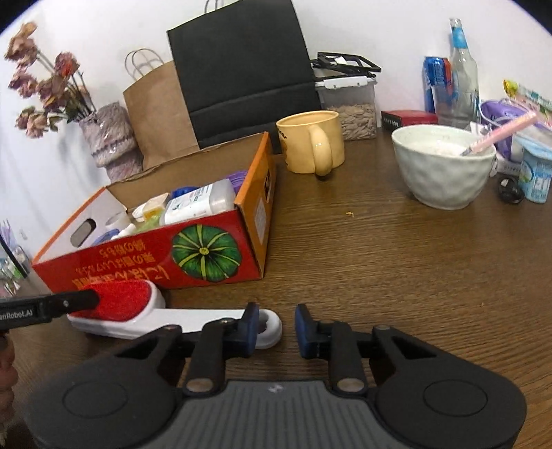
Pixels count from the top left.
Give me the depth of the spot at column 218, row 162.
Approximately 370 mm
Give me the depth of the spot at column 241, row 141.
Approximately 350 mm
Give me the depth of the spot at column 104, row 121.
Approximately 466 mm
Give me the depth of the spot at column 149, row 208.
Approximately 324 mm
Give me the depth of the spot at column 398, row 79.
Approximately 420 mm
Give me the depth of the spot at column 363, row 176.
Approximately 316 mm
